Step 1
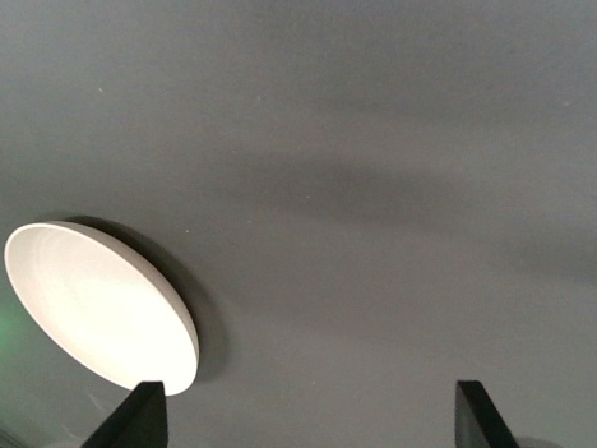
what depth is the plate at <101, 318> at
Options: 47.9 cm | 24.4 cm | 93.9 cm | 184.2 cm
47.9 cm

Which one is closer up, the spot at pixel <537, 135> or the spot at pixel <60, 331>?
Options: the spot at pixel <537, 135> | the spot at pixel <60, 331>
the spot at pixel <537, 135>

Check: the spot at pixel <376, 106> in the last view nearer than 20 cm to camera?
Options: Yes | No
No

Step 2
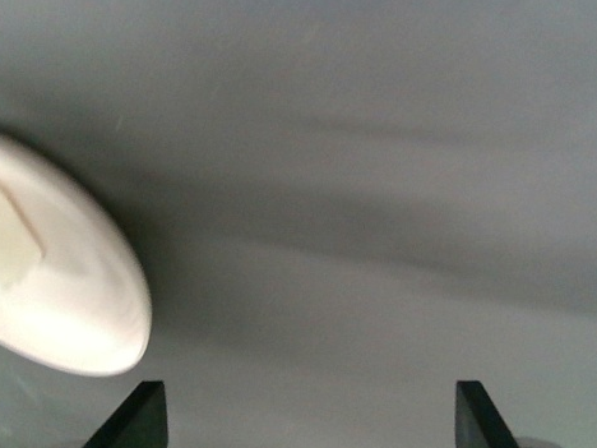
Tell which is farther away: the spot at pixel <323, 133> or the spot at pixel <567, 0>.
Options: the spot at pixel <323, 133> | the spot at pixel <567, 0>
the spot at pixel <323, 133>

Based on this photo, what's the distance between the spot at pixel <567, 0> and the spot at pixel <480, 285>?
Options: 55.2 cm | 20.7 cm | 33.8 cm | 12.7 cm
12.7 cm

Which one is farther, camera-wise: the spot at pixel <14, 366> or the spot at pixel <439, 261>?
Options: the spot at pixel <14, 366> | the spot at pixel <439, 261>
the spot at pixel <14, 366>

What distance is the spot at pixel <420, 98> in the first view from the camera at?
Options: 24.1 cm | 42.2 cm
24.1 cm

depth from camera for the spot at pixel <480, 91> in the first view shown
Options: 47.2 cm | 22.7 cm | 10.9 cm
22.7 cm

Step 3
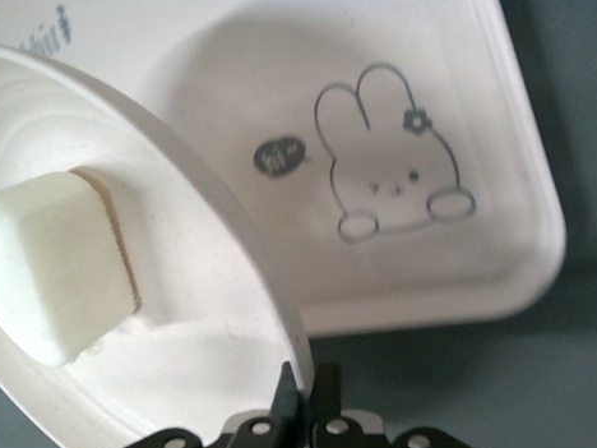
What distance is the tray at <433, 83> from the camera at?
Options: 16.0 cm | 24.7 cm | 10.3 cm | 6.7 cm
16.0 cm

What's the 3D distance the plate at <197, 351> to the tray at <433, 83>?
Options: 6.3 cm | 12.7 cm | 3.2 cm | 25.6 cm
12.7 cm

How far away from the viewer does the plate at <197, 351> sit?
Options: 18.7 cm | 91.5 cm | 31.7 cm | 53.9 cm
18.7 cm

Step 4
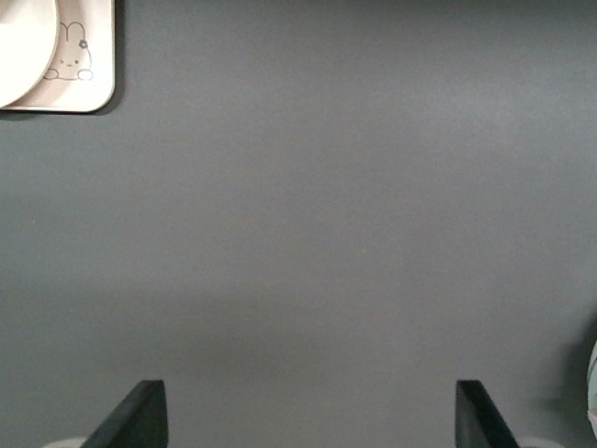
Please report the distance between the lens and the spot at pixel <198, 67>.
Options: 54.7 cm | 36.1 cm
54.7 cm

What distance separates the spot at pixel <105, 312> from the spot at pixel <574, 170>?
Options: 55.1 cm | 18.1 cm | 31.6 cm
55.1 cm

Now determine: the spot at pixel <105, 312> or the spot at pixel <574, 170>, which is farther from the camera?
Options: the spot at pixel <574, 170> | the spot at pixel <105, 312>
the spot at pixel <105, 312>

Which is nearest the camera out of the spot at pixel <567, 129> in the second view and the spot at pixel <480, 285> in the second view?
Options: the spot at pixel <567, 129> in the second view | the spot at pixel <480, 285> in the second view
the spot at pixel <567, 129> in the second view

